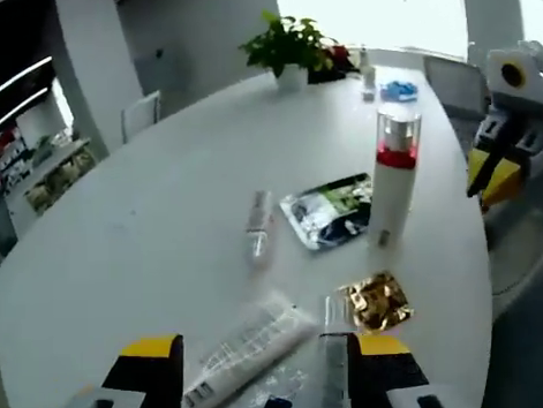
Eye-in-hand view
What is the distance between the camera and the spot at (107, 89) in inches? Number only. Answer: 75.0
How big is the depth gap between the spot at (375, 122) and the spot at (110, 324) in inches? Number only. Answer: 13.3
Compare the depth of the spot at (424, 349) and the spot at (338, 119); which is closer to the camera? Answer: spot at (424, 349)
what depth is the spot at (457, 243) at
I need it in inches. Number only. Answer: 9.8
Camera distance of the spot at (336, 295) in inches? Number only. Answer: 9.2
